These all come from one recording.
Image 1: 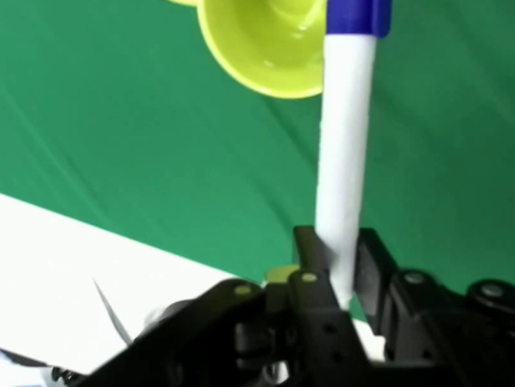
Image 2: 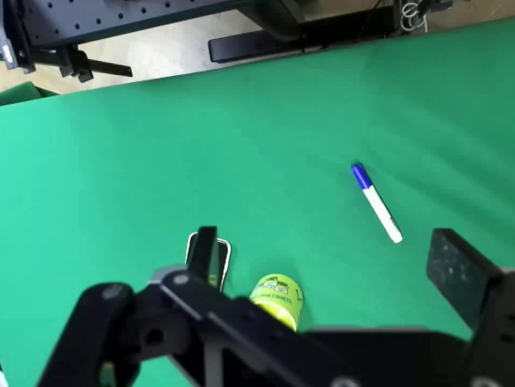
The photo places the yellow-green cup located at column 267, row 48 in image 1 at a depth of 29.0cm.
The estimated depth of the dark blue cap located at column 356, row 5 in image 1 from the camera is 13.2cm.
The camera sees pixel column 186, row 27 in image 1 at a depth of 34.0cm.
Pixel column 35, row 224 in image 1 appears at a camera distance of 57.8cm.
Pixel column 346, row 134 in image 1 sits 14.3cm from the camera.
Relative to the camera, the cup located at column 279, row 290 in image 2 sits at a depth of 59.9cm.
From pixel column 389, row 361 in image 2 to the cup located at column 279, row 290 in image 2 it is 52.4cm.
